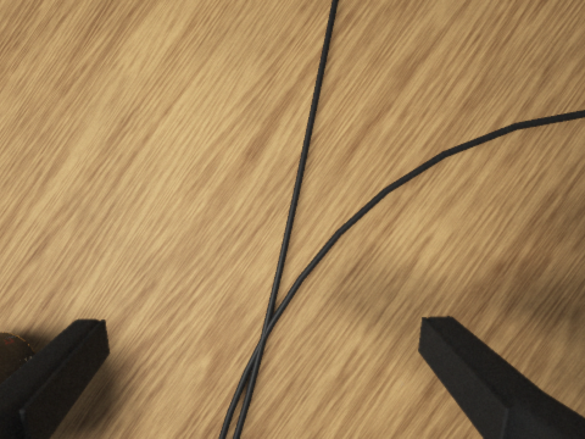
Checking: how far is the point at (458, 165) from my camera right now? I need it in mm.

191 mm.

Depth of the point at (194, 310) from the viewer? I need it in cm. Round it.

19 cm.

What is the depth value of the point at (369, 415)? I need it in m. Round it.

0.18 m.

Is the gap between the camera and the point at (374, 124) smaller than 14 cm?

No.

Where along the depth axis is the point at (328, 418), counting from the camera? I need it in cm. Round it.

18 cm.

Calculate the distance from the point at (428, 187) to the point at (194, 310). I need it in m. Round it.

0.15 m.

